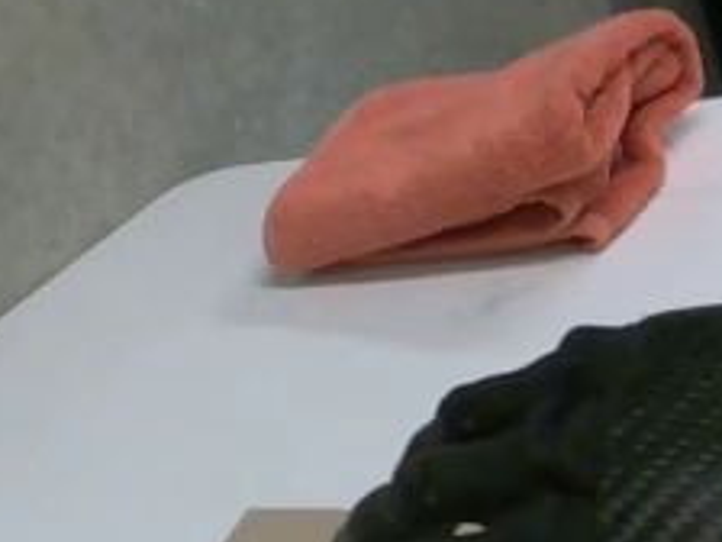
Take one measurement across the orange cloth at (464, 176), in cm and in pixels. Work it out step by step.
True size ≈ 24.3 cm
Edge pixels: (266, 238), (693, 105)
Size in pixels = √((693 − 266)² + (238 − 105)²) = 447 px
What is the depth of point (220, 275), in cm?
78.1
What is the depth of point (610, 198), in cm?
62.3
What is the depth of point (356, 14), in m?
1.241
